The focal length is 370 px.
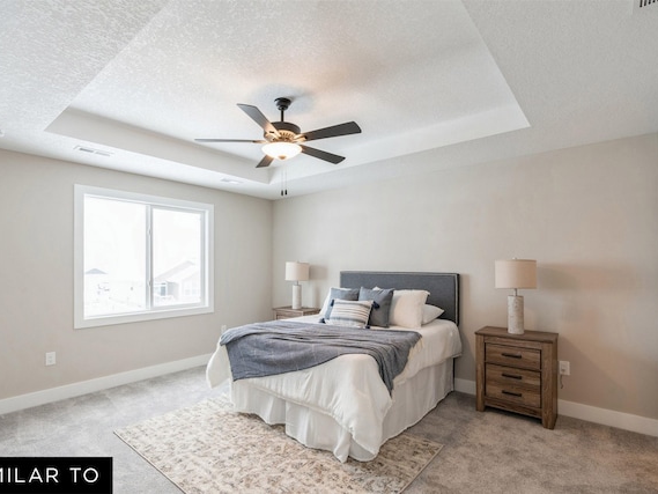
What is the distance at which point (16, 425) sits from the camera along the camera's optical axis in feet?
9.96

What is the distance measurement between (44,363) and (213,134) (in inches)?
111

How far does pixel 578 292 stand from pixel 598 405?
973mm

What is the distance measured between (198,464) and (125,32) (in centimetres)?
257

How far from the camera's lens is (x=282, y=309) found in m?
5.25

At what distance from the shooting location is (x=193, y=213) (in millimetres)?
5079

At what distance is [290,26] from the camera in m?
2.01

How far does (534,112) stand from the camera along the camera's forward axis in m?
2.68

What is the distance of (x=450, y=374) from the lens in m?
3.89

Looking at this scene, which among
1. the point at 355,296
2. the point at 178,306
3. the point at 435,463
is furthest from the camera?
the point at 178,306

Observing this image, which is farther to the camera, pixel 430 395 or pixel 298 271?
pixel 298 271

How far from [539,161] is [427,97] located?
57.3 inches

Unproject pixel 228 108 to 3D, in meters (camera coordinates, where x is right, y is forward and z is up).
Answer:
(-0.85, 3.08, 1.17)

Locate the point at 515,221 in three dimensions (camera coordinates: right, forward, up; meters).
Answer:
(1.85, 3.71, 0.25)

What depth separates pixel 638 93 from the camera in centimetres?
237

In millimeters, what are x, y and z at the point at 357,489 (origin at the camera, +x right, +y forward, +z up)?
(172, 2207, -1453)

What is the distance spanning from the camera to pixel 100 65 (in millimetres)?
2004

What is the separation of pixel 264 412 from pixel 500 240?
9.21 ft

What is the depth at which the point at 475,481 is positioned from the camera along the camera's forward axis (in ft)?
7.57

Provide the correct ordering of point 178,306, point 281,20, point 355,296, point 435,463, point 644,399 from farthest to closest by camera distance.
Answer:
point 178,306
point 355,296
point 644,399
point 435,463
point 281,20

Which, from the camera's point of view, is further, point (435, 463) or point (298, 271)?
point (298, 271)

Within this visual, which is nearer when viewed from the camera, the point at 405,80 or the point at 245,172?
the point at 405,80

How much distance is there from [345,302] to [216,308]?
2.27 m
